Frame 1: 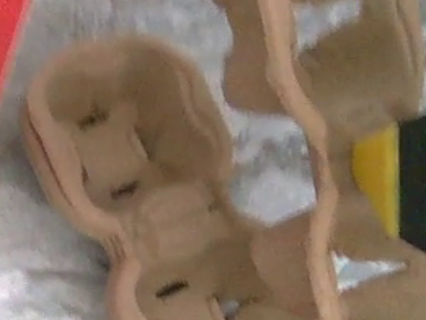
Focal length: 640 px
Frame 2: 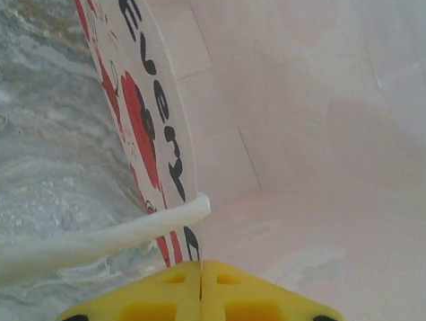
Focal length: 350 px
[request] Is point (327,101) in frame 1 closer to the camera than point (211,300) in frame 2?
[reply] No
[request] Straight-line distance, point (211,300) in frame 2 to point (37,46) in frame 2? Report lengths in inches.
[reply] 12.8 inches
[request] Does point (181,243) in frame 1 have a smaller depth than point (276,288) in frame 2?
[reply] No
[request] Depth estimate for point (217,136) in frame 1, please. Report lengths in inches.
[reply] 14.1 inches
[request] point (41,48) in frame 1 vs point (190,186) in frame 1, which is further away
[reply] Point (41,48) in frame 1
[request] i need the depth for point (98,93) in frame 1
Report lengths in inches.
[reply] 14.6 inches
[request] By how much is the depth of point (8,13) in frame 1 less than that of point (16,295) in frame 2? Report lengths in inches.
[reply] 6.3 inches
